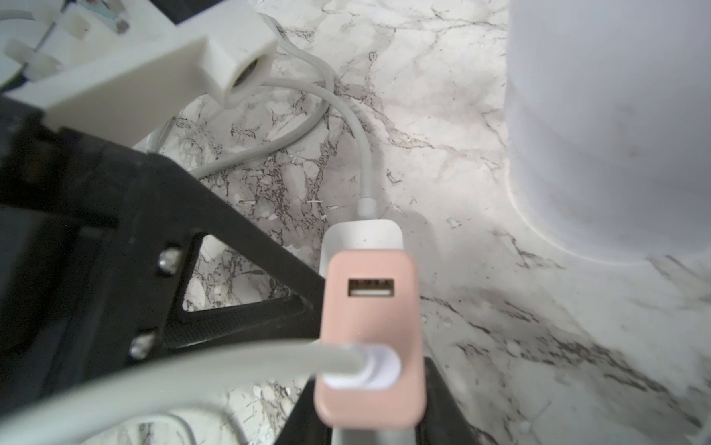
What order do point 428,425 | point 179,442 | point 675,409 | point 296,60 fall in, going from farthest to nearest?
point 296,60 → point 179,442 → point 675,409 → point 428,425

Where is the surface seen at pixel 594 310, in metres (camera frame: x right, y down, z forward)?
(0.105, 0.036, 0.113)

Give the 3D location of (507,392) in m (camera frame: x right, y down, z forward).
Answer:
(0.063, 0.066, 0.109)

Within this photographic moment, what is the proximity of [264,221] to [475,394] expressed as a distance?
15.2 cm

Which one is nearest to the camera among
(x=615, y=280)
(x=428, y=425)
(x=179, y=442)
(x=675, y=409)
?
(x=428, y=425)

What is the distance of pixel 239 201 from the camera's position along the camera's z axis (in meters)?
0.20

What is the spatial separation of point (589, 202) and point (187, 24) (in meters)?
0.14

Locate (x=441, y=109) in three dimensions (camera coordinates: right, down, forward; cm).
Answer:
(6.1, -7.5, 18.8)

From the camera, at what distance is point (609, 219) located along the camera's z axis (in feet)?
0.29

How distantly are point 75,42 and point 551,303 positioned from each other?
0.633 feet

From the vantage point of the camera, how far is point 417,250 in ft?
0.48

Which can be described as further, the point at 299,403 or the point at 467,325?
the point at 467,325

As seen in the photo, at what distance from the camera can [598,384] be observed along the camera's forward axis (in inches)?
4.02

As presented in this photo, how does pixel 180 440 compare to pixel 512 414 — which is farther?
pixel 180 440

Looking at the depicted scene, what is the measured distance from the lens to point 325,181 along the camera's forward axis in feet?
0.62

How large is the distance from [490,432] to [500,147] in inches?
5.42

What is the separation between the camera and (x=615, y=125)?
63 mm

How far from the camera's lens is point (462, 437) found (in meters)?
0.06

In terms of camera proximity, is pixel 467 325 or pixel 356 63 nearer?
pixel 467 325

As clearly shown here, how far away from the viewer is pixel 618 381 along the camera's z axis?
10.1 cm

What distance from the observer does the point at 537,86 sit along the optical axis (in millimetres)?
79

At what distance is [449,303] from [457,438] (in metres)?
0.07

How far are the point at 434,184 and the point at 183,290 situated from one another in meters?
0.14
